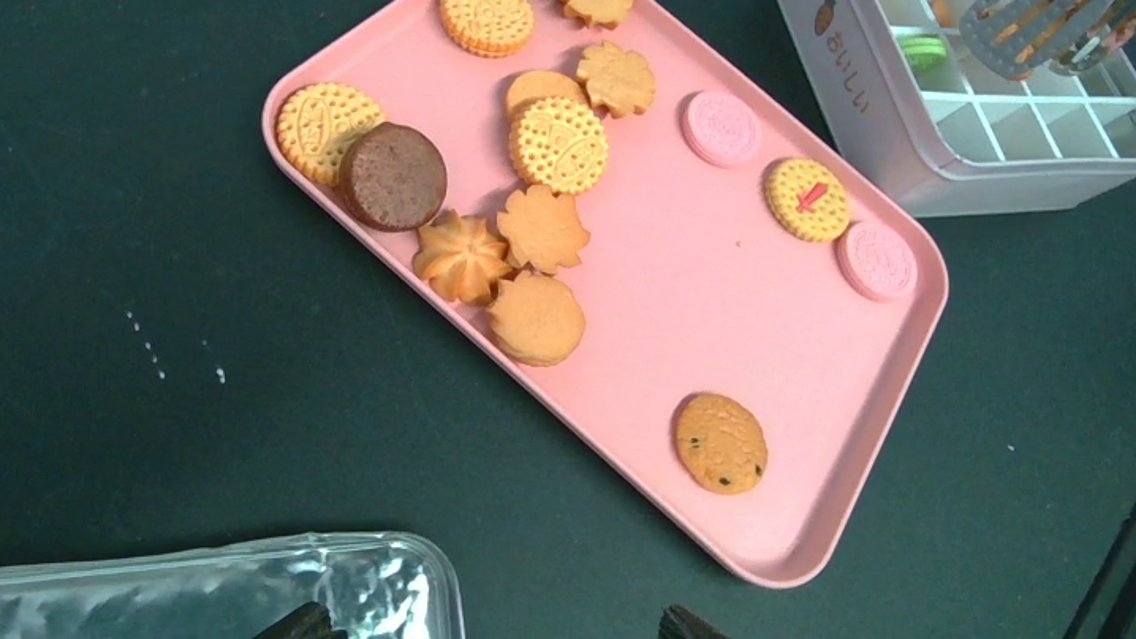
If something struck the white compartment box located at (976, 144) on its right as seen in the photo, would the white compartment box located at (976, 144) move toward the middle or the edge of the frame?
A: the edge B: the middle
B: the middle

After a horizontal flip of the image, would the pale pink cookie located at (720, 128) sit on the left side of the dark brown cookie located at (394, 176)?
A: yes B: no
A: yes

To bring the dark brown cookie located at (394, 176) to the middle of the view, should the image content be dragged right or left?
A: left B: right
B: right

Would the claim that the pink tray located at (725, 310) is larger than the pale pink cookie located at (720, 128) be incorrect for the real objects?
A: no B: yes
A: no

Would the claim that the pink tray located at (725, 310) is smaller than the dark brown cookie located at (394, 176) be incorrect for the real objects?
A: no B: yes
B: yes

